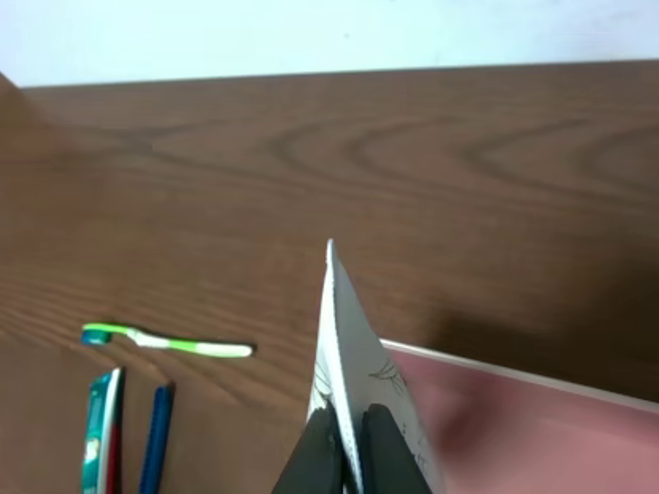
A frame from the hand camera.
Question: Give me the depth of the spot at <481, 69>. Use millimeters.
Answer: 477

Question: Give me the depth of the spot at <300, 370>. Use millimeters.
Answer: 393

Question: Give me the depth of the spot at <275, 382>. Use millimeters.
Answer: 397

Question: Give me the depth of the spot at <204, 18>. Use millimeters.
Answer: 548

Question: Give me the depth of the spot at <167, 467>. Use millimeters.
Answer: 394

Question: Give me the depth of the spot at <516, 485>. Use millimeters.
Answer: 301

